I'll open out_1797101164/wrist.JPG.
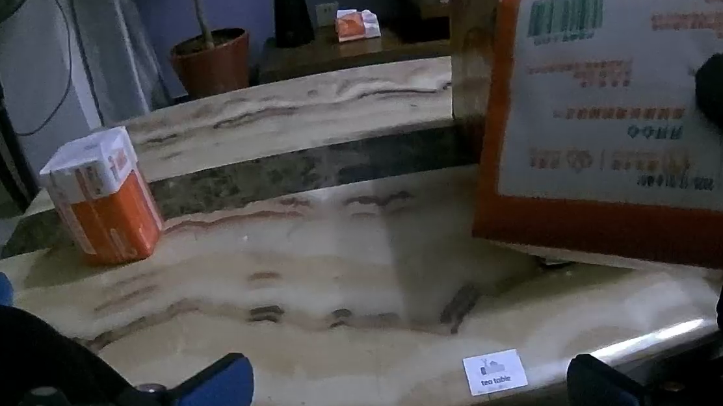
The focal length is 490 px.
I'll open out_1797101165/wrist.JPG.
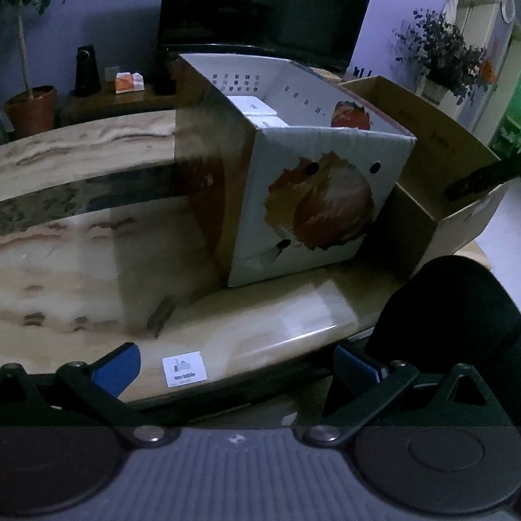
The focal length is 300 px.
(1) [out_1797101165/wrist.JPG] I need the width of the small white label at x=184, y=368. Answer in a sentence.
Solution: From the image, the width of the small white label at x=184, y=368 is estimated at 0.044 m.
